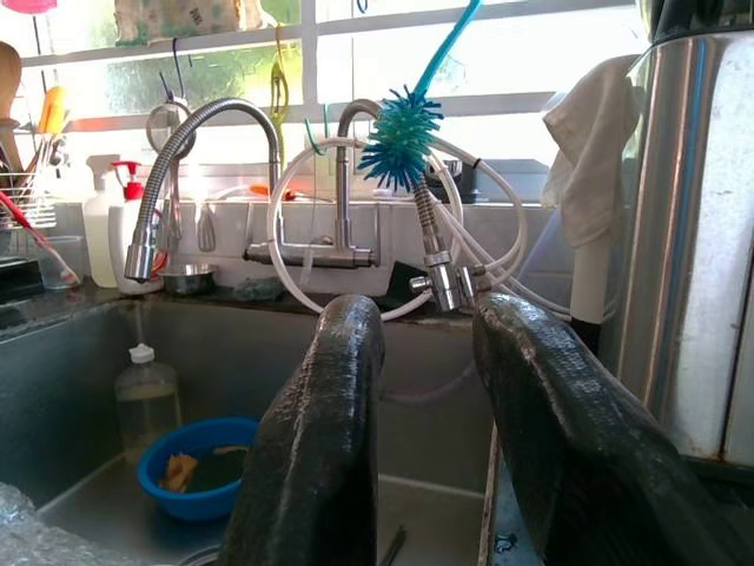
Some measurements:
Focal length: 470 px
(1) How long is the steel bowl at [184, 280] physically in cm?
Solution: approximately 7.0 centimeters
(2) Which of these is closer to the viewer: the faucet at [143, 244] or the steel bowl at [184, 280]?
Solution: the faucet
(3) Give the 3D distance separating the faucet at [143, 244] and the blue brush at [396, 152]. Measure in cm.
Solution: approximately 26.8 centimeters
